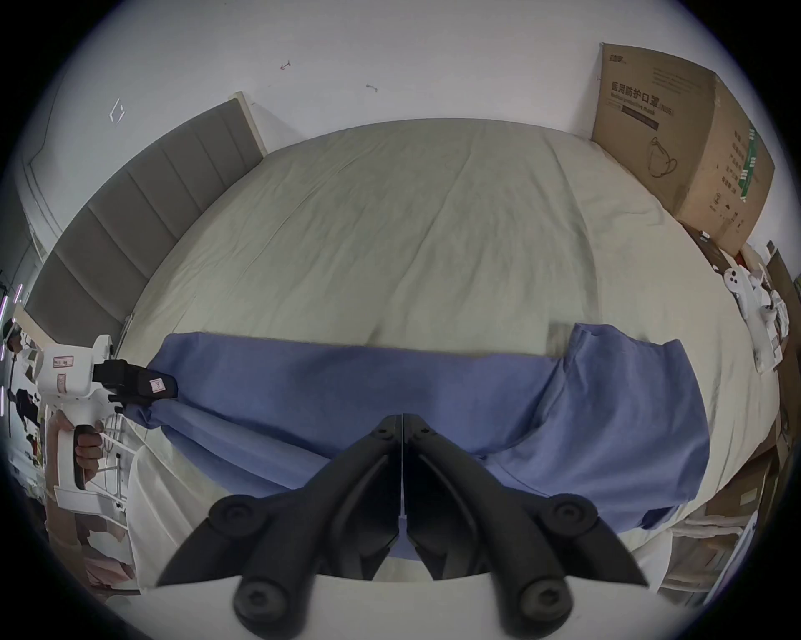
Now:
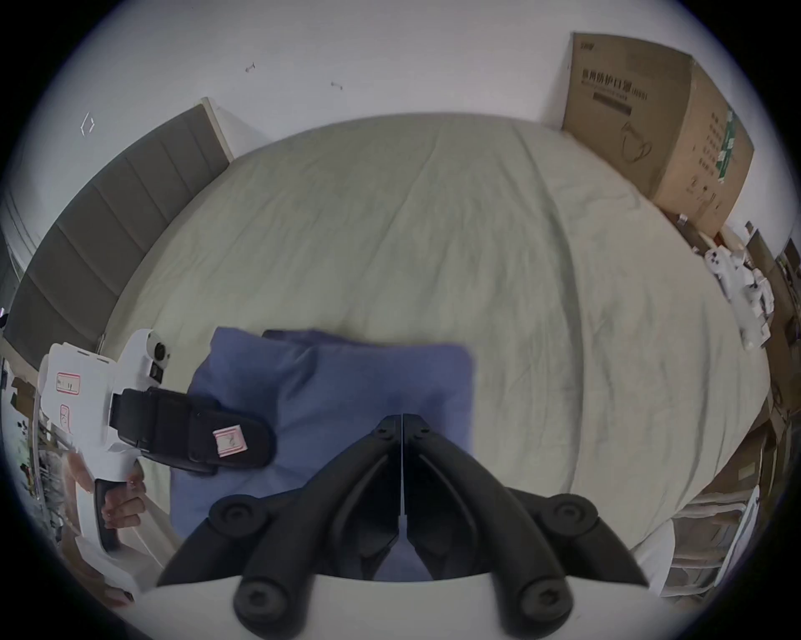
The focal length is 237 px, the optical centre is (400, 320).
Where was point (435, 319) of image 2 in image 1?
[469, 319]
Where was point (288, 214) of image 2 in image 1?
[328, 211]
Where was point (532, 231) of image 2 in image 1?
[561, 243]
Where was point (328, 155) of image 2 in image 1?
[365, 156]
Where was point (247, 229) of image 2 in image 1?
[287, 223]
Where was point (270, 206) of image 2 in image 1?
[310, 203]
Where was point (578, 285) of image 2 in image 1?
[600, 296]
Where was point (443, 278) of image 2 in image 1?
[477, 282]
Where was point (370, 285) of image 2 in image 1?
[410, 284]
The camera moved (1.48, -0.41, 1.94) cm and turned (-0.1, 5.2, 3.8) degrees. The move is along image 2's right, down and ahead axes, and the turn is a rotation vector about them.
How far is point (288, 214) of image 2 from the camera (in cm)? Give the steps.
Match in image 1: (328, 211)
Lens distortion: too large to triangulate
Depth ~ 33.1 cm
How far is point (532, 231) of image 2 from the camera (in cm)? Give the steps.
Match in image 1: (561, 243)
Lens distortion: too large to triangulate
Depth ~ 25.7 cm
